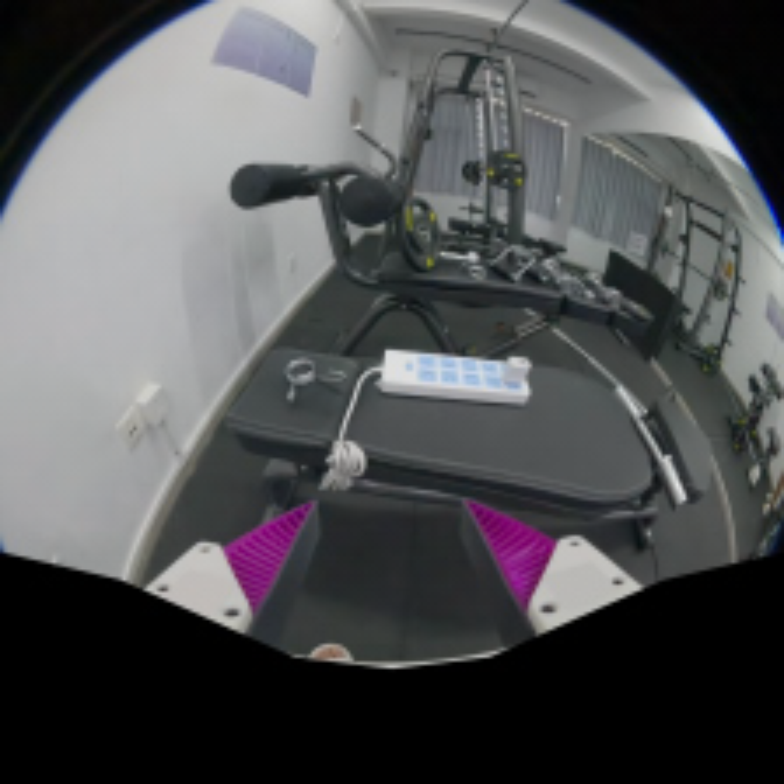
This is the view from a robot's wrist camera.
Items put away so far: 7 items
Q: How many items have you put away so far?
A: 7 items
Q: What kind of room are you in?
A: I'm in a gym with exercise equipment and a dark floor.
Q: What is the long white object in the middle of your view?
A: It is a power strip with a white cord.
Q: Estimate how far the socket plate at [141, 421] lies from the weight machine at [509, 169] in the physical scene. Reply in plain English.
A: Taking depth into account, the weight machine at [509, 169] and the socket plate at [141, 421] are 244.1 centimetres apart.
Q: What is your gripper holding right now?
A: Nothing, it's empty.
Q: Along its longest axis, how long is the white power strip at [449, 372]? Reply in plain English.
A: Measured end to end, the white power strip at [449, 372] is approximately 28.7 centimetres.
